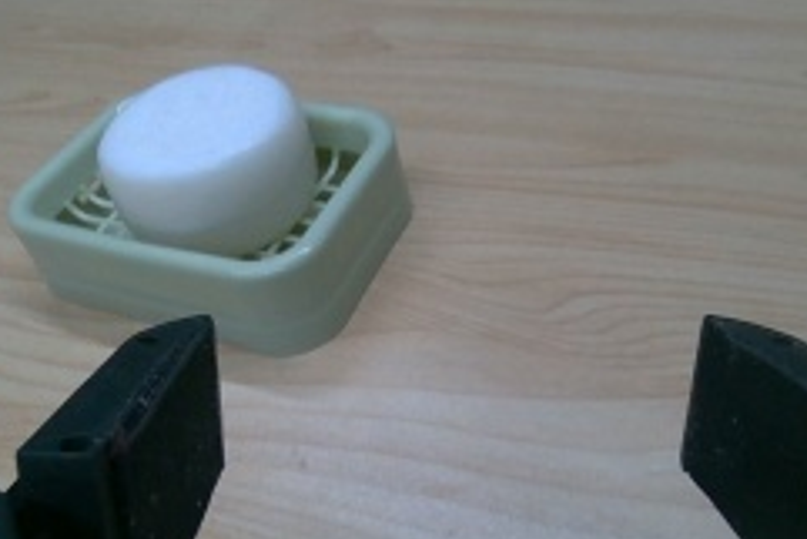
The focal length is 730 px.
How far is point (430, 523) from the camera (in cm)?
18.1
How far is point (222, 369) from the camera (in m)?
0.225
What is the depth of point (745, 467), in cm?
8.9
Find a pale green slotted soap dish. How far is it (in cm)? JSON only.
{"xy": [279, 296], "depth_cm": 20.6}
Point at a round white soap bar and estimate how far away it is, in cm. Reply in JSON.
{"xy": [205, 145], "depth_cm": 21.4}
